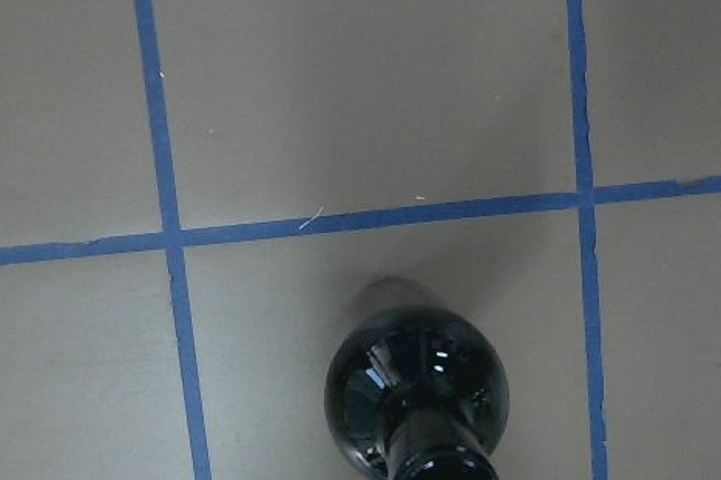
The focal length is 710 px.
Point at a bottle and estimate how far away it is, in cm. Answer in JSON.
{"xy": [417, 392], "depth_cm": 24.4}
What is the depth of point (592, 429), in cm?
43.4
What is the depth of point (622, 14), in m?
0.40
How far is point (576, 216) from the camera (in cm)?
41.7
